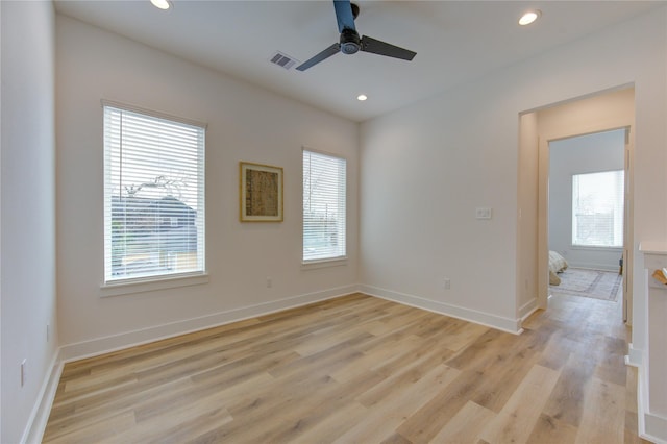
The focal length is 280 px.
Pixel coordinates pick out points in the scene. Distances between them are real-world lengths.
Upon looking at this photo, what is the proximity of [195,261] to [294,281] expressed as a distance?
140 cm

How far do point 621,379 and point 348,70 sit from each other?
3.76 m

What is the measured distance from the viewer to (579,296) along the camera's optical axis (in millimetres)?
4477

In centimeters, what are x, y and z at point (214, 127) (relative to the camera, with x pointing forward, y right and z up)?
(329, -139, 110)

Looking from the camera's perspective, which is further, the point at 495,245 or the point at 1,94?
the point at 495,245

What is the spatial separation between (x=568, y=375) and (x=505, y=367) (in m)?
0.44

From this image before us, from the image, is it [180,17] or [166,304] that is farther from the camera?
[166,304]

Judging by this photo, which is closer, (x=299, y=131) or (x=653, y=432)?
(x=653, y=432)

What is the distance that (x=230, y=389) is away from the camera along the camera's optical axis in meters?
2.08

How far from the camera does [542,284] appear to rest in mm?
3904

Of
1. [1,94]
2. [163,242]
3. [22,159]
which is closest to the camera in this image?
[1,94]

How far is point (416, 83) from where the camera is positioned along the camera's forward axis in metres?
3.56

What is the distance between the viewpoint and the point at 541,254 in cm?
390

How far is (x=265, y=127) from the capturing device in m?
3.73

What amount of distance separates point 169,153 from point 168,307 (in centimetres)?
163

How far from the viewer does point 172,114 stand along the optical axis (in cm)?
299

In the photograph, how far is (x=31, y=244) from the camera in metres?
1.69

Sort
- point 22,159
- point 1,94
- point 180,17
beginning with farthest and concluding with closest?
point 180,17, point 22,159, point 1,94

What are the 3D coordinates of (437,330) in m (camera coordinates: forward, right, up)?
(3.17, 1.17, -1.23)

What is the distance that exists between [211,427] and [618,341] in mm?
3799

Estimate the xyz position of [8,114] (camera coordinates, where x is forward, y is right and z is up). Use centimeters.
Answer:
(136, -157, 52)

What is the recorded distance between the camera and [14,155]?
1421 mm

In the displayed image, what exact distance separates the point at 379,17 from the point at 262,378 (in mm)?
3128
